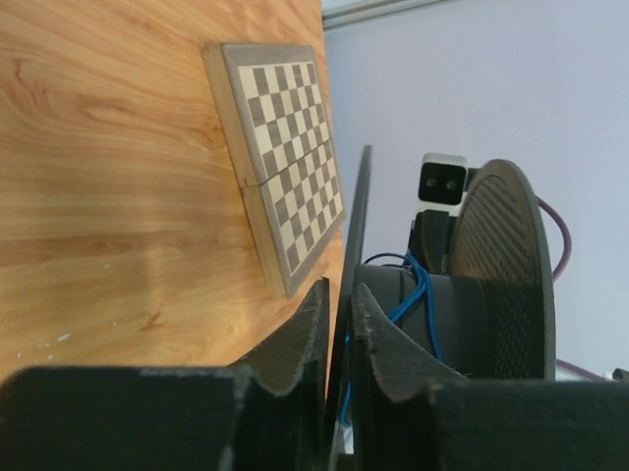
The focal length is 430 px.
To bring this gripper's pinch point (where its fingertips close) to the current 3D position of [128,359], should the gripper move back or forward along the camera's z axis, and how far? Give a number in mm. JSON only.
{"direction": "forward", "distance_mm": 162}

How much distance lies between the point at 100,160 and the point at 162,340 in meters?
0.144

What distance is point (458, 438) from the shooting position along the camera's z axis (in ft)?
0.105

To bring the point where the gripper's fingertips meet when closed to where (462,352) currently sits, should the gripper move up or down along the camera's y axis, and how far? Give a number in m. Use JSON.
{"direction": "down", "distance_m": 0.035}

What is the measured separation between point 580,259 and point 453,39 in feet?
1.563

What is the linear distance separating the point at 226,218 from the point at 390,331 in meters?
0.365

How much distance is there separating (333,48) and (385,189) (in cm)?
31.3

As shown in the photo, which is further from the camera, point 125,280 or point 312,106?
point 312,106

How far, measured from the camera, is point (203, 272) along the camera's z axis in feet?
1.316

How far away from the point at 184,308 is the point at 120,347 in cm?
7.2

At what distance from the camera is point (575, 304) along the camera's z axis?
0.744 m

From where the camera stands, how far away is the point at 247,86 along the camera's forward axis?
17.93 inches

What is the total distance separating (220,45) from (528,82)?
1.956 ft

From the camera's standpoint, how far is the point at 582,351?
0.745 meters

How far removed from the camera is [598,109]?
71.8 centimetres

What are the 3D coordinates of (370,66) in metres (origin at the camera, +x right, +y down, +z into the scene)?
(0.113, -0.342, 0.853)

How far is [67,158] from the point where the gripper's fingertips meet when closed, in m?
0.221

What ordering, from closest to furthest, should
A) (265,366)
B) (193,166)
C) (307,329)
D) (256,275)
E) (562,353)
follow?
(265,366), (307,329), (193,166), (256,275), (562,353)

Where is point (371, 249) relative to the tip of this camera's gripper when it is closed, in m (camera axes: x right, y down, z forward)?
(0.110, 0.011, 0.717)

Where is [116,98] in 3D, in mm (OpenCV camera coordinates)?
(-145, -101, 322)

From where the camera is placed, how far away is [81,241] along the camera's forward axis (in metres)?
0.284

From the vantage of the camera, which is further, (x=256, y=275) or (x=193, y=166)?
(x=256, y=275)

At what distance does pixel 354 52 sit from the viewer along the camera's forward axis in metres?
0.864

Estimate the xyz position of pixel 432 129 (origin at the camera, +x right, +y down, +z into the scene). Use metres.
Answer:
(0.231, -0.208, 0.816)

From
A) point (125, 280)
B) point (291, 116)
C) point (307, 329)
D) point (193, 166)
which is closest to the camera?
point (307, 329)

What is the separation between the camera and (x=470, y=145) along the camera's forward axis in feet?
2.607
